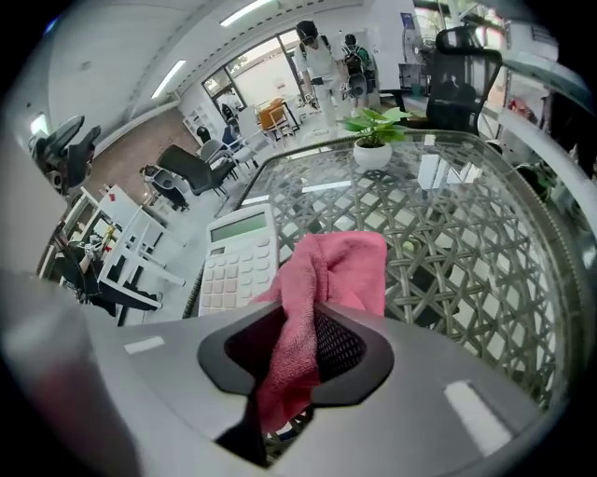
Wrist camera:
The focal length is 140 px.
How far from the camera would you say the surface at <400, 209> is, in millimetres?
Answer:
166 mm
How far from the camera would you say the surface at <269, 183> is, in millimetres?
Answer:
313 mm
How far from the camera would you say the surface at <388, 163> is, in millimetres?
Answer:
222 mm
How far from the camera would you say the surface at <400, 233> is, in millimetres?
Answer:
149 mm
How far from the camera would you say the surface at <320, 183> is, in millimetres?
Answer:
251 mm
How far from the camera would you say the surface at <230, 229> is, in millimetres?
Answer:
178 mm
